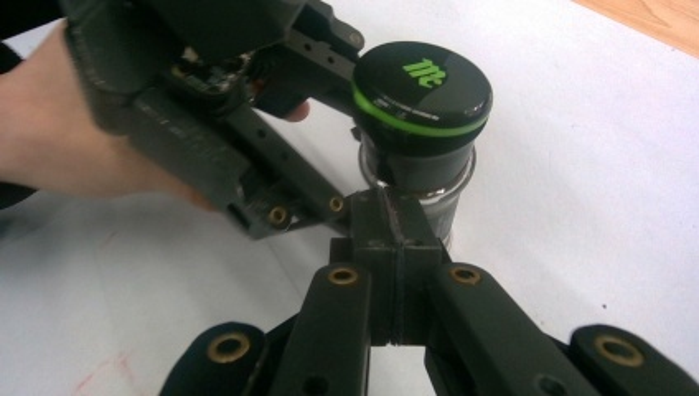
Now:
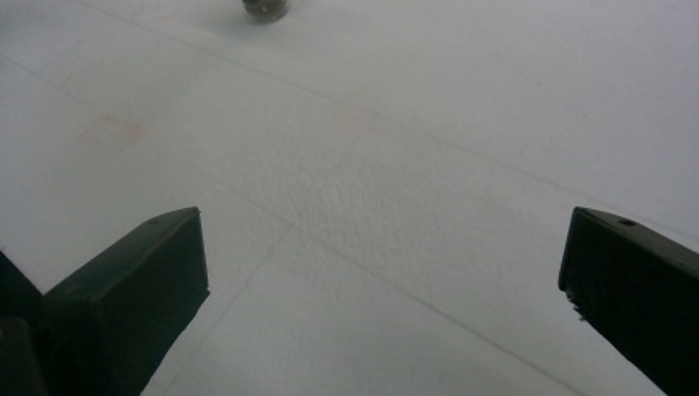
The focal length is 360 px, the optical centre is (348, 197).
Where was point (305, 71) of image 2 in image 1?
out of view
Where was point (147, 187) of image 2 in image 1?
out of view
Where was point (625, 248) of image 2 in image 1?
on the gripper
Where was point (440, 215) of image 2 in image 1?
out of view
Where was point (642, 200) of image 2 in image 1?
out of view
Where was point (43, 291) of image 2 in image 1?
out of view
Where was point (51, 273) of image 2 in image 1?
out of view
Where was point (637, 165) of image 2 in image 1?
out of view
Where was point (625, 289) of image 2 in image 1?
on the gripper
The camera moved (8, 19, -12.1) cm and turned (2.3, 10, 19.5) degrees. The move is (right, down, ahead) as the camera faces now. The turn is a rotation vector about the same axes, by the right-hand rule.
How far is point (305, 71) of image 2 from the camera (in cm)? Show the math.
Match in image 1: out of view, so can't triangulate
Estimated depth ≈ 27.1 cm
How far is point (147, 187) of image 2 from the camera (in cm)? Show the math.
Match in image 1: out of view, so can't triangulate
Estimated depth ≈ 23.6 cm
